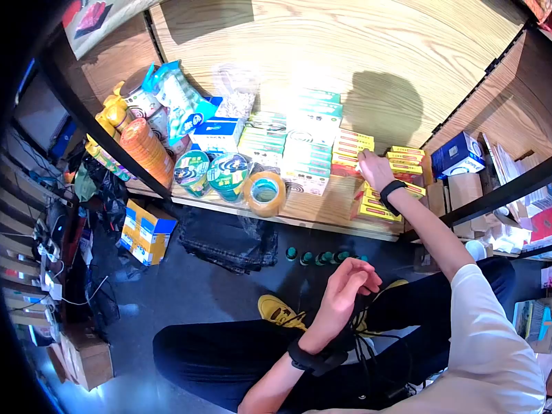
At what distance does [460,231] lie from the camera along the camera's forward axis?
46.7 centimetres

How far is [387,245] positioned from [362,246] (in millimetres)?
95

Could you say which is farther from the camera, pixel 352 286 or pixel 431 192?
pixel 431 192

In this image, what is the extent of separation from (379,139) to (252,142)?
440 mm

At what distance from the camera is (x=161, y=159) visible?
677mm

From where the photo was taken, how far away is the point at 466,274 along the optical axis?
237mm

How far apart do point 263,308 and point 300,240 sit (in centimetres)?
28.7

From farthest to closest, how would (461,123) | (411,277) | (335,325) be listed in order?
(411,277), (461,123), (335,325)

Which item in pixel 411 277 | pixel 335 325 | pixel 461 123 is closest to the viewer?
pixel 335 325

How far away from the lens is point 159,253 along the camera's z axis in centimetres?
75.8

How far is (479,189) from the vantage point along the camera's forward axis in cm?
43.8

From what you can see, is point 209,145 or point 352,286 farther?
point 209,145

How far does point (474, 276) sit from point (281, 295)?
2.012ft

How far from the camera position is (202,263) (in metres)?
0.78

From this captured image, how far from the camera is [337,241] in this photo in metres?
0.76

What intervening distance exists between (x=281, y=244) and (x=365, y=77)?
24.45 inches

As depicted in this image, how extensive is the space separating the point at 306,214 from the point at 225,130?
14.61 inches

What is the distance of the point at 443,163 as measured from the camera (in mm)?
538

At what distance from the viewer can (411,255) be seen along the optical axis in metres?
0.67

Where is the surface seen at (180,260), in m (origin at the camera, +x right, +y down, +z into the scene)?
(-0.404, 0.209, 0.797)

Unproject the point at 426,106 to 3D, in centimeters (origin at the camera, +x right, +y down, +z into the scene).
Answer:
(40.5, -29.7, 43.8)

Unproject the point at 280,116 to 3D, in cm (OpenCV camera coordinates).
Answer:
(0.6, -29.4, 64.8)

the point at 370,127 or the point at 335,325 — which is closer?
the point at 335,325
